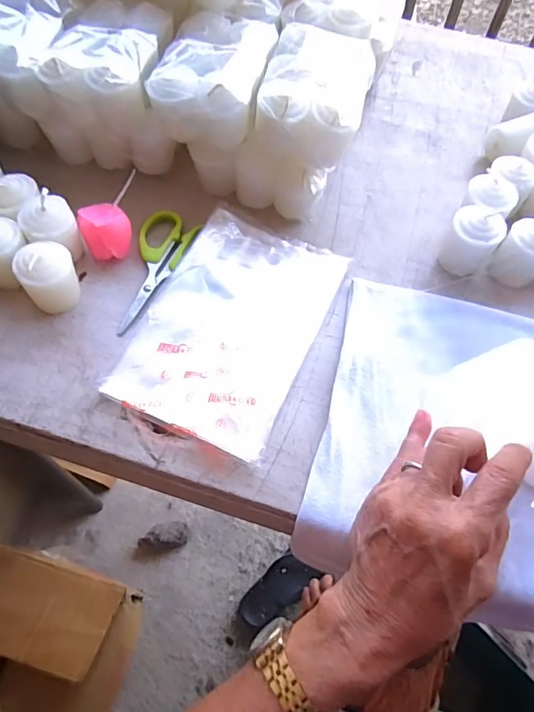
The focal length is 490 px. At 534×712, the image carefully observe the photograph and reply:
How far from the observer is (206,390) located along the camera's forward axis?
1.046ft

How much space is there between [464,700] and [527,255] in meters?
0.641

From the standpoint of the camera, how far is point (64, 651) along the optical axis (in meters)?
0.696

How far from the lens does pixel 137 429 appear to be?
324mm

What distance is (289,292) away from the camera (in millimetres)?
383

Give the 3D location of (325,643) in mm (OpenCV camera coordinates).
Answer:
(32, 156, 265)

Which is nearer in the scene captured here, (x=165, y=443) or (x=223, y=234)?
(x=165, y=443)

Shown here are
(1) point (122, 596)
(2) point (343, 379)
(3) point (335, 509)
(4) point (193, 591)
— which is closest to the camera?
(3) point (335, 509)

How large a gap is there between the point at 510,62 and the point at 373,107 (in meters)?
0.197

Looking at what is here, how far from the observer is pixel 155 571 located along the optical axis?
955mm

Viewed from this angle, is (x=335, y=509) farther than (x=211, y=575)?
No

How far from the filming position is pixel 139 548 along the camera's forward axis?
972mm

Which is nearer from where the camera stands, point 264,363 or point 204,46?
point 264,363

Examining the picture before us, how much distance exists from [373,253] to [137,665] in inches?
34.32

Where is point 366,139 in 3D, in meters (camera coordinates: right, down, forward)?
(0.097, -0.209, 0.475)

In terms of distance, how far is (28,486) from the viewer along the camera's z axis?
91.6 cm

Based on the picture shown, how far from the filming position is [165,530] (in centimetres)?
95.8

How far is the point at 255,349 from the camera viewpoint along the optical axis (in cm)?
34.3

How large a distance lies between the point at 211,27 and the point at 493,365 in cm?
33.9

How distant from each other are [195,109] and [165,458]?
24.7cm

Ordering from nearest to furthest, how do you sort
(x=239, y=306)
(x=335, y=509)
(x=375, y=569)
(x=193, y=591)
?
(x=375, y=569)
(x=335, y=509)
(x=239, y=306)
(x=193, y=591)

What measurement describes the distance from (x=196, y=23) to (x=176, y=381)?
0.288 m

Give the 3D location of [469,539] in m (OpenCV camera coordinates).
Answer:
(0.099, 0.089, 0.239)
